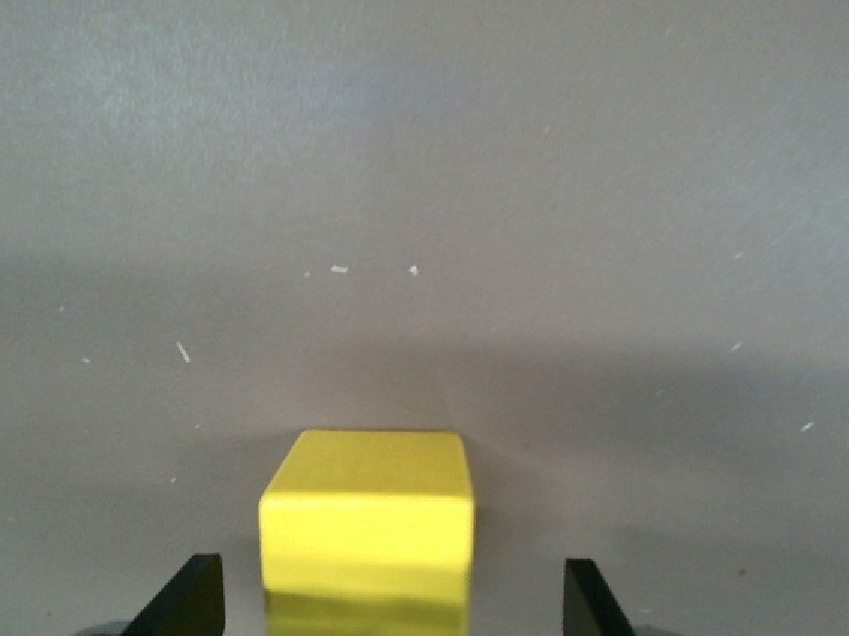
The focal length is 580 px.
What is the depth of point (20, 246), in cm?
16.8
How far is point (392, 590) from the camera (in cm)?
13.8
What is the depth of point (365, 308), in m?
0.172
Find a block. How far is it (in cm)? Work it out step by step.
Position in the image: (365, 509)
Edges: (261, 555), (471, 555)
Apparent size = 471 - 261 = 210 px
True size: about 4.9 cm
Depth = focal length * true size / apparent size = 580 * 4.9 / 210 = 13.5 cm
